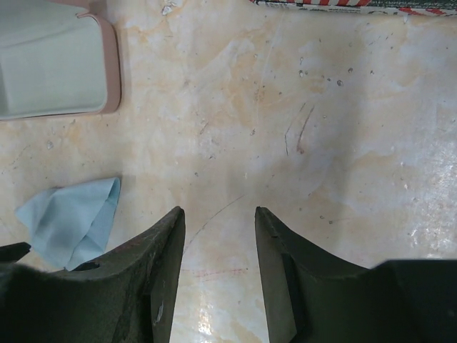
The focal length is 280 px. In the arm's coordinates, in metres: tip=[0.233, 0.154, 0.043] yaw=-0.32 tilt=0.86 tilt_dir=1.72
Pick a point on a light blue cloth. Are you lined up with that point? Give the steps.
Light blue cloth: pixel (68, 219)
Spot straight below the gripper: (246, 199)
Error right in the image ~ -0.171 m
Error up in the image ~ -0.037 m
Image right, in the arm's axes = (cos(yaw), sin(yaw)) = (cos(-0.32), sin(-0.32)) = (0.949, -0.315)
Image up, in the arm's axes = (-sin(yaw), cos(yaw)) = (0.315, 0.949)
Move = error right * image right + error up * image up = -0.171 * (0.949, -0.315) + (-0.037) * (0.315, 0.949) = (-0.174, 0.019) m
Goal = tip + move = (0.233, 0.154) + (-0.174, 0.019) = (0.059, 0.173) m
Length of the move = sqrt((-0.174)**2 + 0.019**2) = 0.175 m
Lined up (within 0.02 m)? 0.175 >= 0.02, so no
